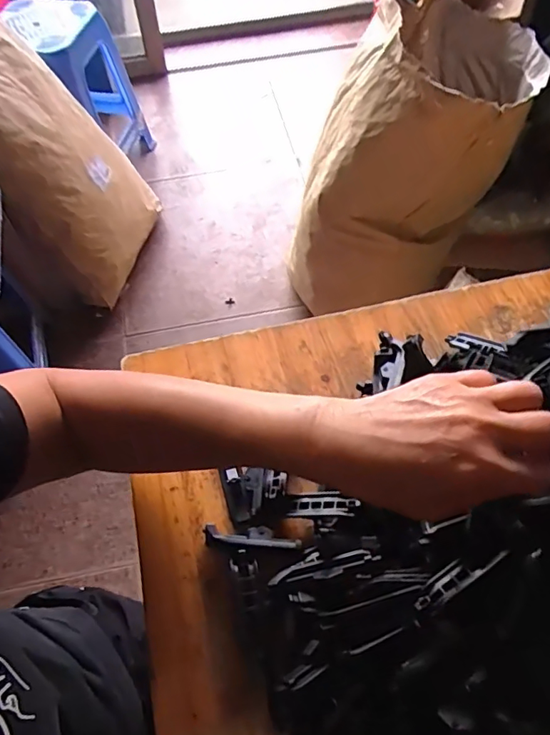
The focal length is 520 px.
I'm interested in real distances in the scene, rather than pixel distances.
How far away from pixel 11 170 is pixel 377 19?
77.6 cm

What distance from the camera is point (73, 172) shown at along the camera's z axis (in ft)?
3.648

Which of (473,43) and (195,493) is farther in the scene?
(473,43)

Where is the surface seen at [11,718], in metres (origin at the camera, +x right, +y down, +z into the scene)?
(-0.121, 0.160, 0.224)

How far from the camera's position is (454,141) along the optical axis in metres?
0.860

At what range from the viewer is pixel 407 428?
0.264 m

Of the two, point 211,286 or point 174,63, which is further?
point 174,63

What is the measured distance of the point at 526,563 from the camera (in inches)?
11.75

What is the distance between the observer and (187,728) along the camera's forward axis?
0.312 m

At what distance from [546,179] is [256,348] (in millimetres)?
1217

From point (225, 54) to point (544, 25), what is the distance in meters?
1.062

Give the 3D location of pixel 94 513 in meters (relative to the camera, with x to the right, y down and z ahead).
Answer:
(-0.398, 0.324, 1.112)

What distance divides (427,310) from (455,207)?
0.656 meters

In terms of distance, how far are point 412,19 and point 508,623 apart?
3.554ft

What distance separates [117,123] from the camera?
1559 mm

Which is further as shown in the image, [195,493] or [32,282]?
[32,282]

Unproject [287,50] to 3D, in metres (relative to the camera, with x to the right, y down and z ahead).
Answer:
(0.042, -1.163, 1.980)

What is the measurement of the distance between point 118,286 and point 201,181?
56.8cm

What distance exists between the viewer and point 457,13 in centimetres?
101.4

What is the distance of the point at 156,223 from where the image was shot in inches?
58.49

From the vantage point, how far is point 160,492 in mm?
393

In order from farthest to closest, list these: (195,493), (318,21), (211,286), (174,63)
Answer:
(318,21) → (174,63) → (211,286) → (195,493)

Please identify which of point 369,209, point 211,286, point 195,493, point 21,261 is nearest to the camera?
point 195,493
